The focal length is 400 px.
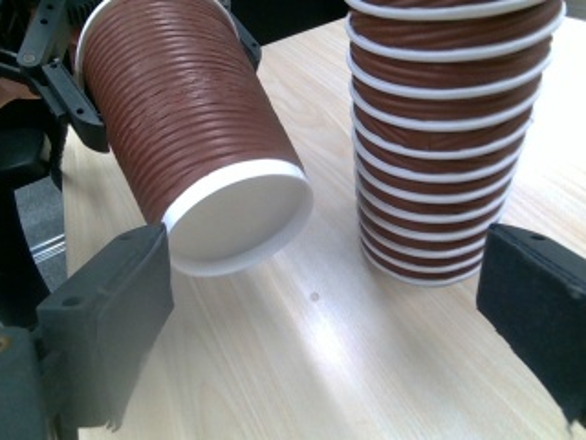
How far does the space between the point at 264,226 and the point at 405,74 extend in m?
0.084

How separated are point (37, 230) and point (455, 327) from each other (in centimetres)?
154.2

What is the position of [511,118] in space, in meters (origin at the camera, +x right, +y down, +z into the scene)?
(0.094, -0.044, 0.171)

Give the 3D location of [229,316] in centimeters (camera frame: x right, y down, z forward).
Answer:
(-4.0, 6.1, 25.2)

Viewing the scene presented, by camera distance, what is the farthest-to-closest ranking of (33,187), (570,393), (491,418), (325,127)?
(33,187) > (325,127) > (491,418) > (570,393)

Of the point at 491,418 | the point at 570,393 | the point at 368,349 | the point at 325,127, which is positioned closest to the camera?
the point at 570,393

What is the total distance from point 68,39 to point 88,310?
0.182 m

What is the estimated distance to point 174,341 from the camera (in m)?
0.244

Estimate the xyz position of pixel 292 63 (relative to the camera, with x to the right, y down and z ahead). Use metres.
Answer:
(-0.001, -0.199, 0.504)

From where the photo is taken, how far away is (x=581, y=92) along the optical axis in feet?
1.195

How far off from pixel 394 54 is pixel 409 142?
0.041 m

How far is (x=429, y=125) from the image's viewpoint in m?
0.169

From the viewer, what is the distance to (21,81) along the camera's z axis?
17.8cm

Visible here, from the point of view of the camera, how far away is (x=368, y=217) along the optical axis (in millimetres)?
237

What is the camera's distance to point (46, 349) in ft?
0.212

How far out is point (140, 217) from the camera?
33.8cm

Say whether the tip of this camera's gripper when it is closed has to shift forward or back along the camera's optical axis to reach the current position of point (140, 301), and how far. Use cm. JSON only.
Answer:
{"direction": "back", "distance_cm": 3.3}

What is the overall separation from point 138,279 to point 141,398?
0.584 ft

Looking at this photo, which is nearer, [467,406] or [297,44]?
[467,406]

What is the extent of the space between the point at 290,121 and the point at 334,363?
10.18 inches

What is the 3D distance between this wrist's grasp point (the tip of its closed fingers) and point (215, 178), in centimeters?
4.7

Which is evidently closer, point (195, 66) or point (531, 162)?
point (195, 66)

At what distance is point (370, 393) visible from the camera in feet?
0.675

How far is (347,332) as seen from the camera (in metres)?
0.232

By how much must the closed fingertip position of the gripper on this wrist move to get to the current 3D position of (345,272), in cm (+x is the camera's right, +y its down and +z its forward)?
(2.7, 2.8, 15.0)

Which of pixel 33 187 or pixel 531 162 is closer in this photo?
pixel 531 162

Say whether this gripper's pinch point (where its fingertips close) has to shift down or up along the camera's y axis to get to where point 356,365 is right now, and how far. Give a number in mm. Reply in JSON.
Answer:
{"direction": "down", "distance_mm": 73}
